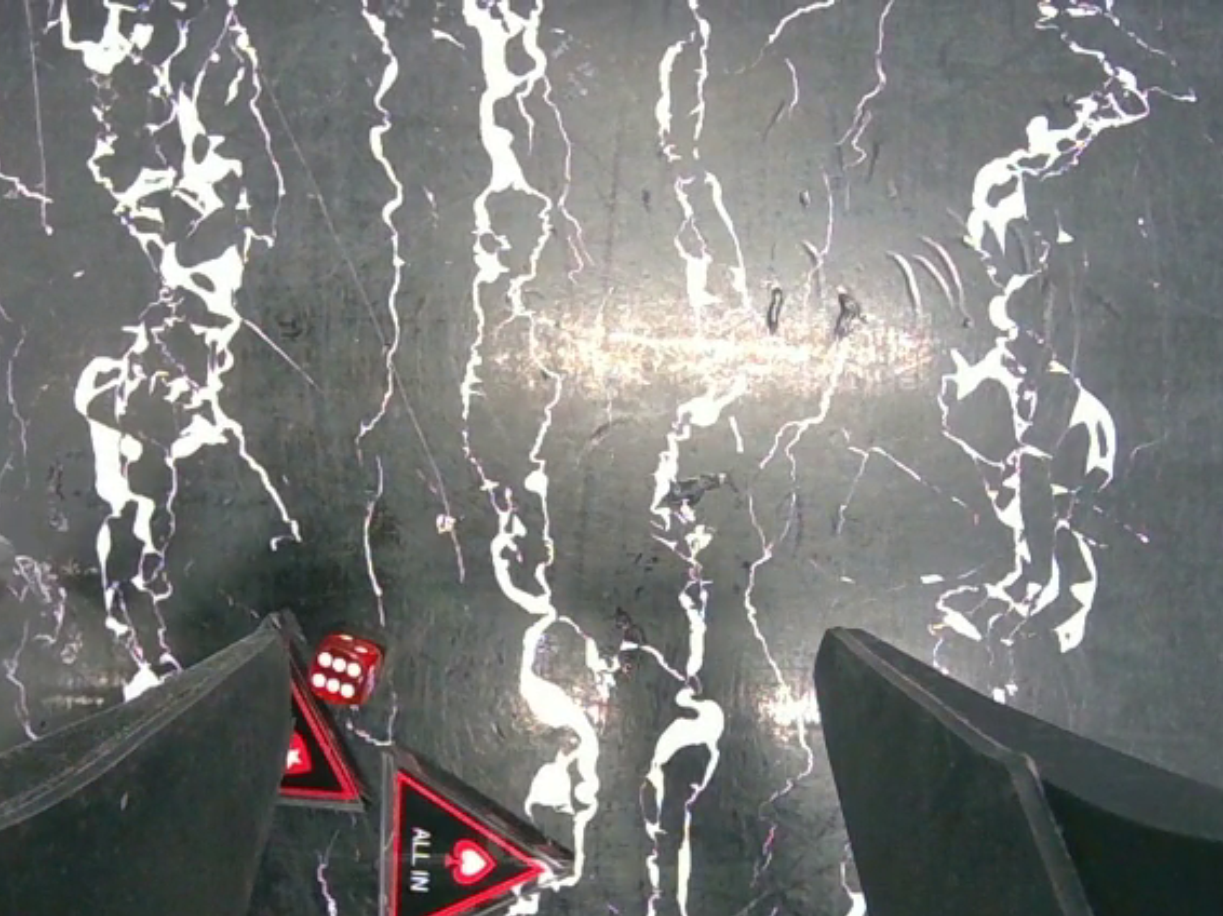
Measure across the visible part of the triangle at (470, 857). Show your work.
Actual span ≈ 5.9 cm
Opposite edges: (383, 855), (569, 861)
Apparent span = √((569 - 383)² + (861 - 855)²) = 186 px
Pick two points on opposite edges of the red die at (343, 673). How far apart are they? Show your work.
Actual span ≈ 2.1 cm
Opposite edges: (334, 703), (356, 637)
Apparent span = √((356 - 334)² + (703 - 637)²) = 70 px
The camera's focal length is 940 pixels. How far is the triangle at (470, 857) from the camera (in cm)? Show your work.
Distance from the camera = focal length × actual span / apparent span = 940 × 5.9 / 186 = 29.8 cm
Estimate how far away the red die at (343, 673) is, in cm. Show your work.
Distance from the camera = focal length × actual span / apparent span = 940 × 2.1 / 70 = 28.2 cm
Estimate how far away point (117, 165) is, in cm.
30.3
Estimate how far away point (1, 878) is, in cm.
7.2
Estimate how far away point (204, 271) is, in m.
0.302
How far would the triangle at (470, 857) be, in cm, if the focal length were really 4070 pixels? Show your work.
Distance from the camera = focal length × actual span / apparent span = 4070 × 5.9 / 186 = 129.1 cm
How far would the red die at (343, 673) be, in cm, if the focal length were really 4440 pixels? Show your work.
Distance from the camera = focal length × actual span / apparent span = 4440 × 2.1 / 70 = 133.2 cm
